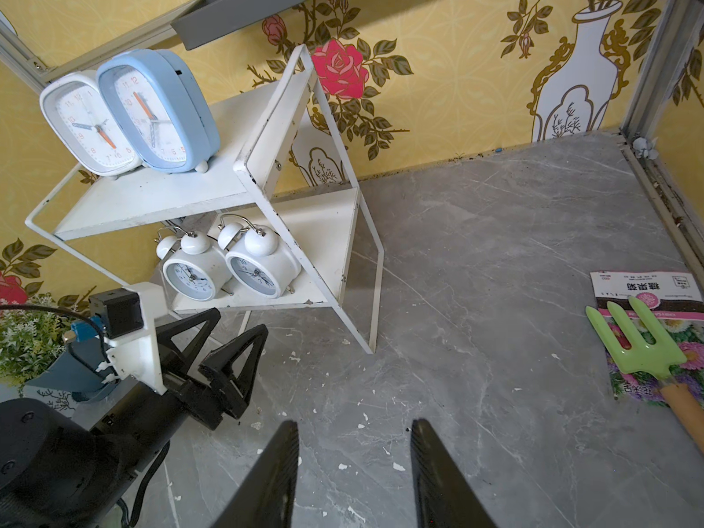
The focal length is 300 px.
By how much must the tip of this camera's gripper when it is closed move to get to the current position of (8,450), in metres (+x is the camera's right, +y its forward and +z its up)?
(-0.194, 0.070, -0.047)

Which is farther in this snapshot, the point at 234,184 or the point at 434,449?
the point at 234,184

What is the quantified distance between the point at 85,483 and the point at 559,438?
0.461m

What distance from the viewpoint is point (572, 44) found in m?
0.501

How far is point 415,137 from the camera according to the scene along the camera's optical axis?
2.291 feet

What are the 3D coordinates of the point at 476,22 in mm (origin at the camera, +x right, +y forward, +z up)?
(212, 510, 383)

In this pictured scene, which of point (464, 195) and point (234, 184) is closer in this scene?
point (234, 184)

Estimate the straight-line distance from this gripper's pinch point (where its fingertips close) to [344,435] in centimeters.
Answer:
38.5

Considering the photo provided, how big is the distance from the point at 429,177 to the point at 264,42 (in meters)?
0.442

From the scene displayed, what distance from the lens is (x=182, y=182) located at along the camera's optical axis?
0.298m

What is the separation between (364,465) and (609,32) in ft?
2.367

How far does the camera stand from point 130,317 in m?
0.234

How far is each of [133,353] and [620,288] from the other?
59.9 centimetres

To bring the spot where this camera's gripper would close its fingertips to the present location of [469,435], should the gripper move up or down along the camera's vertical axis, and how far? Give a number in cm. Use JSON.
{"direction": "down", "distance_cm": 15.8}

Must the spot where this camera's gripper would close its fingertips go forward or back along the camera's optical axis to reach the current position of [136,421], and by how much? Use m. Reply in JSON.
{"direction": "forward", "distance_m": 0.134}

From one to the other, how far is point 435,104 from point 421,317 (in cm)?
42.3

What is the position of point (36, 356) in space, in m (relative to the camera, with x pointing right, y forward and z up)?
(-0.592, 0.546, -0.161)

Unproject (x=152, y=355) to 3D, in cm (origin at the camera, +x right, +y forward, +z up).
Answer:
(-15.9, 23.2, -6.8)

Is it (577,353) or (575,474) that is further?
(577,353)

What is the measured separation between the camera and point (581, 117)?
1.914ft

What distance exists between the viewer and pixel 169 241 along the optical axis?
0.401m

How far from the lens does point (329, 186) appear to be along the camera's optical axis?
0.803m

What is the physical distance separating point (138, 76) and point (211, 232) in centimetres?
18.2

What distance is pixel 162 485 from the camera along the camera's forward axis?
0.472m

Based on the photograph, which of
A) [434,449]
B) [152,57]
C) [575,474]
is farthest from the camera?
[575,474]

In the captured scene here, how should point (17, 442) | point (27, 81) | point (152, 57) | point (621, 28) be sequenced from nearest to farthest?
1. point (17, 442)
2. point (152, 57)
3. point (621, 28)
4. point (27, 81)

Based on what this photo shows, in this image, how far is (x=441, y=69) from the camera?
579 mm
